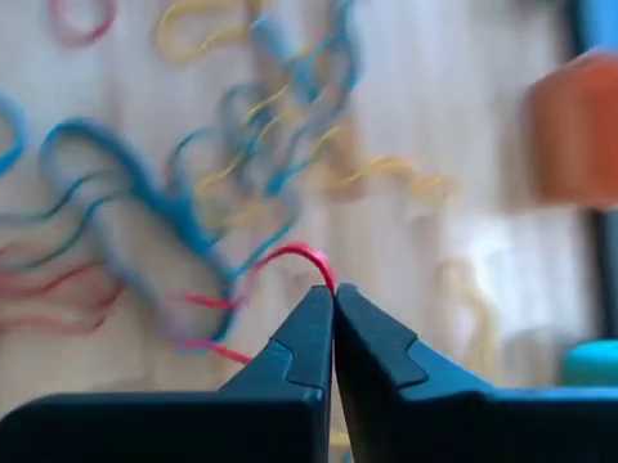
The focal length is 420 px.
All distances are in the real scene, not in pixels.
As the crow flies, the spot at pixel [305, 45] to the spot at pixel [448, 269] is twenty-three centimetres.
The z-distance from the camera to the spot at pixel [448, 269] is thirty-eight centimetres.
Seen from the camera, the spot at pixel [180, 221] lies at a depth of twenty-six centimetres.
